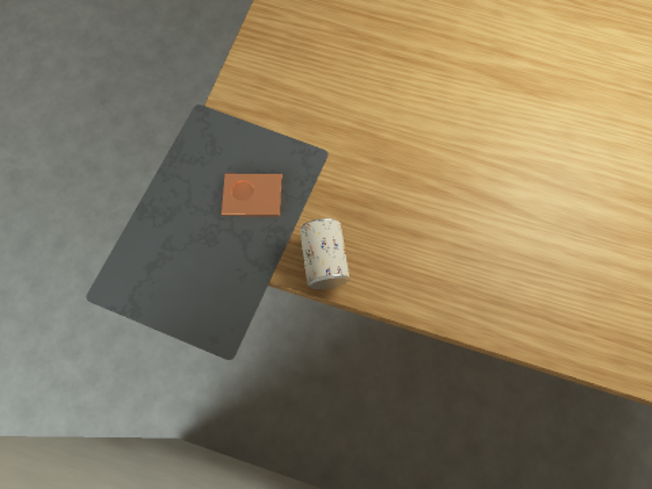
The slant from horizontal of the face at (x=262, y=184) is 0°.
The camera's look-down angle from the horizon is 71°.
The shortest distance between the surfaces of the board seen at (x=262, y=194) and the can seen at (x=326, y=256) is 61 millimetres.
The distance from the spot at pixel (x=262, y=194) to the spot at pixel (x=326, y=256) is 199 millimetres.
